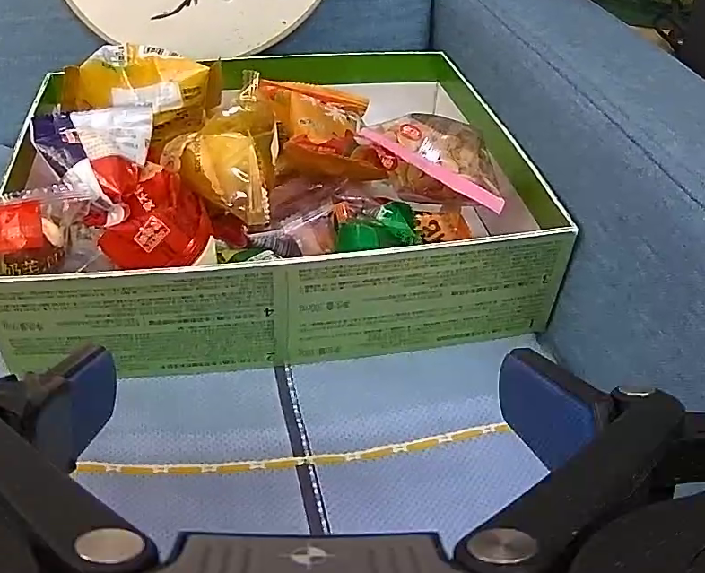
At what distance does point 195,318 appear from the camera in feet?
0.973

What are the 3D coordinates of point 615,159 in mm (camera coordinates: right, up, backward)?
(122, 56, -290)

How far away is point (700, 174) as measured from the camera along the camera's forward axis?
0.253m

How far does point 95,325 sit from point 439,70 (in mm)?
297

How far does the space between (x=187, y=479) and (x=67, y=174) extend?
14.4 centimetres

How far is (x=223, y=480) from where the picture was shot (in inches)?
10.86

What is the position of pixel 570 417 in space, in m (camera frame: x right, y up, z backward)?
(0.035, -0.021, -0.102)

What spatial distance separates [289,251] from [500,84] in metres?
0.167

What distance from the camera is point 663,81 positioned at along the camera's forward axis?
0.320m

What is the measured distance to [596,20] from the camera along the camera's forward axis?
0.378 m

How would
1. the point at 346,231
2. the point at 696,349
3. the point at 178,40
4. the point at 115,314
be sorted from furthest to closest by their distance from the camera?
the point at 178,40
the point at 346,231
the point at 115,314
the point at 696,349

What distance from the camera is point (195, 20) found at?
1.358 feet

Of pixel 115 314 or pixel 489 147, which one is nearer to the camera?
pixel 115 314

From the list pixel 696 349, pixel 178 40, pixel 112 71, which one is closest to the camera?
pixel 696 349

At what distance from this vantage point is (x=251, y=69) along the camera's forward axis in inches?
17.03

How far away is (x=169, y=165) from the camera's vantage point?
31.8cm

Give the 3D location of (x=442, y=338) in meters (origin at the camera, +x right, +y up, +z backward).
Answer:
(0.046, -0.027, -0.343)

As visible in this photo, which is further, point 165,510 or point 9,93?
point 9,93

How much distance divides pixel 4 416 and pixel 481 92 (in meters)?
0.378

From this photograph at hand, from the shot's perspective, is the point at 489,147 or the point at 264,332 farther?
the point at 489,147

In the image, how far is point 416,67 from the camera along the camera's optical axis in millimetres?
456

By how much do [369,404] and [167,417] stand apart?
9.4 centimetres

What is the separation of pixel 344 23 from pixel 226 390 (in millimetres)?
276
